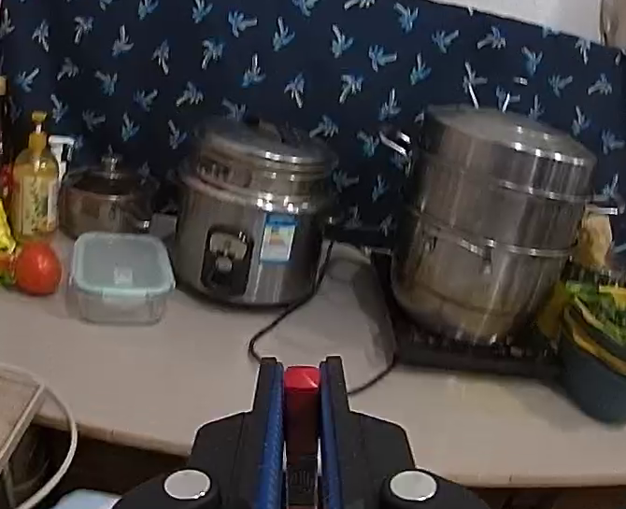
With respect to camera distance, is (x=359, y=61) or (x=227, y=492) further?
(x=359, y=61)

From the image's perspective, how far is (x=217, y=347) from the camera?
78.9 centimetres

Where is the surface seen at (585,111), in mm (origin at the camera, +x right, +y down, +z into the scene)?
(565, -289, 1067)

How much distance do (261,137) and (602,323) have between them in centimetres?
58.0

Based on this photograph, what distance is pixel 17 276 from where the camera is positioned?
0.788 meters

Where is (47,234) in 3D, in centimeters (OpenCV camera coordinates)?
(-46.4, -3.0, 92.9)

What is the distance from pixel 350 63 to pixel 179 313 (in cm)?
54.4

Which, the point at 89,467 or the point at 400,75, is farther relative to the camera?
the point at 400,75

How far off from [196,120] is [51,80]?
319mm

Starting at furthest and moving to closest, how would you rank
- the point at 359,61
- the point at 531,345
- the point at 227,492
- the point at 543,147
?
the point at 359,61
the point at 531,345
the point at 543,147
the point at 227,492

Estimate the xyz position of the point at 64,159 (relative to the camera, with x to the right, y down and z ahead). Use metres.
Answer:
(-0.489, -0.184, 1.048)

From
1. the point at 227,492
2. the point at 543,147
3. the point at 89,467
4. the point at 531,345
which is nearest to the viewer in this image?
the point at 227,492

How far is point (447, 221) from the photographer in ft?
2.581

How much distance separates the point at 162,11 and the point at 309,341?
0.653 meters

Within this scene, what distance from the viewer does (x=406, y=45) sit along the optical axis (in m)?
1.005

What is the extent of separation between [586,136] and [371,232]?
1.635 ft

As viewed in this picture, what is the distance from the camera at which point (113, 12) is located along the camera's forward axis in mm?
974

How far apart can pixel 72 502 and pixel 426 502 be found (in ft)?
1.902

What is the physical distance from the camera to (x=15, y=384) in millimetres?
577

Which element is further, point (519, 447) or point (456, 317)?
point (456, 317)

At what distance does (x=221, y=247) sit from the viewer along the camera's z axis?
836mm

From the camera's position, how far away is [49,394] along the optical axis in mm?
606

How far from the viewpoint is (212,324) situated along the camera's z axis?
2.770 feet
